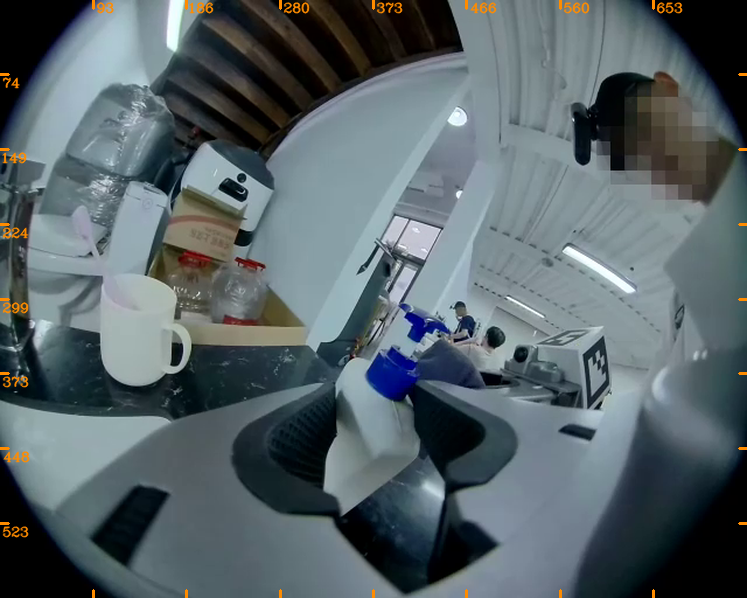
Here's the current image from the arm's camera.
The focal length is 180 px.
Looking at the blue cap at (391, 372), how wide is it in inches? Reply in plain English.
In reality, the blue cap at (391, 372) is 1.1 inches wide.
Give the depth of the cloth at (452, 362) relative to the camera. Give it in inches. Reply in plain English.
The camera sees the cloth at (452, 362) at a depth of 5.1 inches.
